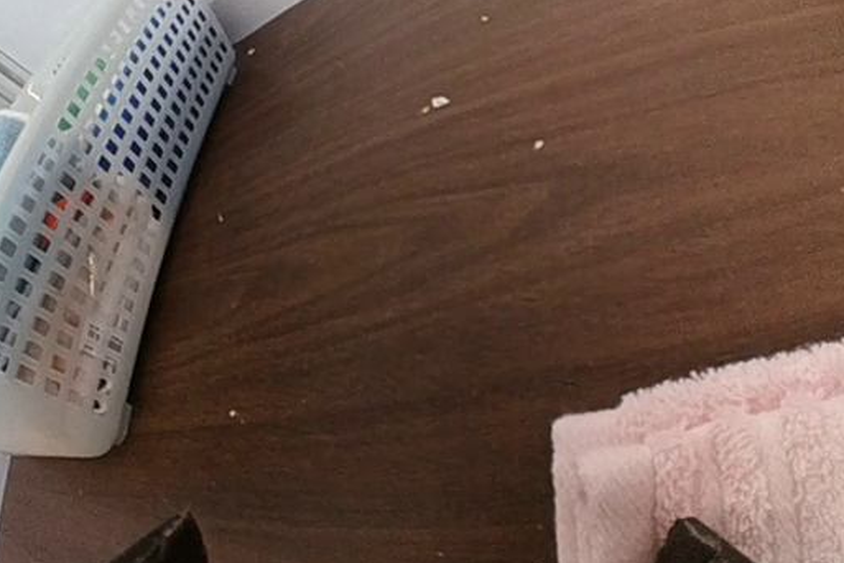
If the white basket near (x=38, y=328) were dragged vertically to the bottom of the photo, would the bottom-right quarter contain it? Answer: No.
Nudging the white basket near (x=38, y=328) so it sits nearer the image's vertical centre line means moving it which way, left or right? Answer: Right.
Suppose the picture is rotated 270 degrees clockwise. Is the towel near (x=802, y=451) then in the bottom or top half? Answer: Top.
With columns numbered from the right edge, is the column shift that would bring the towel near (x=802, y=451) to the centre positive or negative? Answer: Positive.
